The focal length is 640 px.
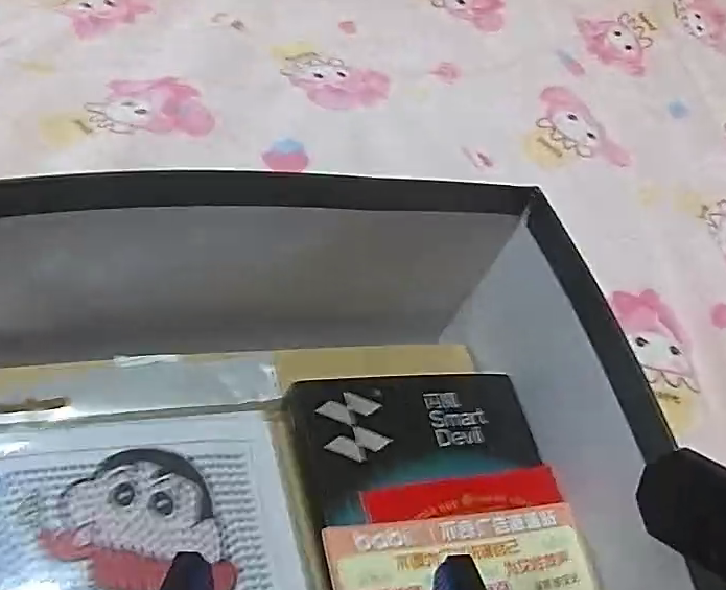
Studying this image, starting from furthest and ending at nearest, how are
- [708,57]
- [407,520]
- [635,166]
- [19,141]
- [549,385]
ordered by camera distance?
[708,57]
[635,166]
[19,141]
[549,385]
[407,520]

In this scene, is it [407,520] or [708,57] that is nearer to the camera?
[407,520]

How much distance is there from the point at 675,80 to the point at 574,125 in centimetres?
15.9

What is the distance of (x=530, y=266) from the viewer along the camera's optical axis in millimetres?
262

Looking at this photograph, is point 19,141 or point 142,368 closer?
point 142,368

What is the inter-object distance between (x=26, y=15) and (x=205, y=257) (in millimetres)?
344

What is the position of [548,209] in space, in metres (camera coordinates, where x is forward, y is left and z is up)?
(0.251, -0.075, 0.036)

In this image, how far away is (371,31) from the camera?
0.510 m

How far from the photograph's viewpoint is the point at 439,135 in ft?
1.440

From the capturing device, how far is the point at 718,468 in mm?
107

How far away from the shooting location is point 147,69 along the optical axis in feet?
1.307

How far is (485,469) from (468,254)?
89 mm

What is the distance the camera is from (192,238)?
8.43 inches

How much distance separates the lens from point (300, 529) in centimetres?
19.8

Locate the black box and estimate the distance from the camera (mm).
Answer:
[155,192], 197 mm

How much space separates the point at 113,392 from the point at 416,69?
1.222 feet

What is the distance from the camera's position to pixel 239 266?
23.3 centimetres

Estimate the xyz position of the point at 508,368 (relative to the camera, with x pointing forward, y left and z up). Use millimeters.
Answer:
(278, -64, -31)
